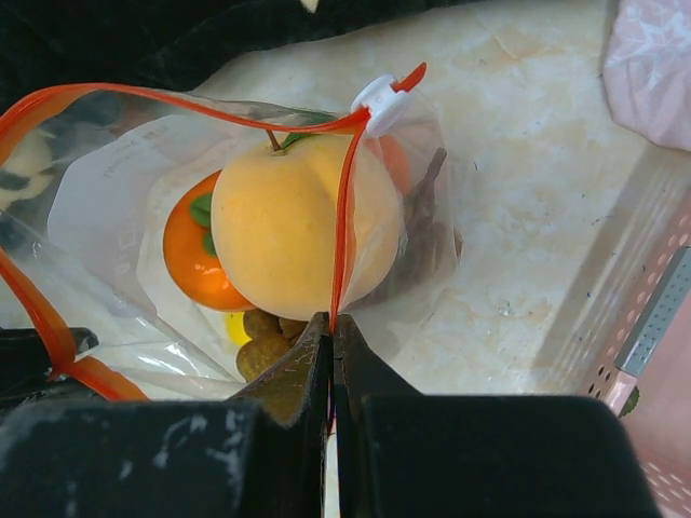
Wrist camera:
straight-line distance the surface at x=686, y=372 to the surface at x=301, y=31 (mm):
381
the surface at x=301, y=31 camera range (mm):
318
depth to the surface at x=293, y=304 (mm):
166
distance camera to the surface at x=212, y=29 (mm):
320
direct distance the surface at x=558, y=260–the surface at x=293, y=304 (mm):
248
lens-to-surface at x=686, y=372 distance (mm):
306
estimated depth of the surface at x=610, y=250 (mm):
319
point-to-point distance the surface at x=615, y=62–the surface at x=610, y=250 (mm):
138
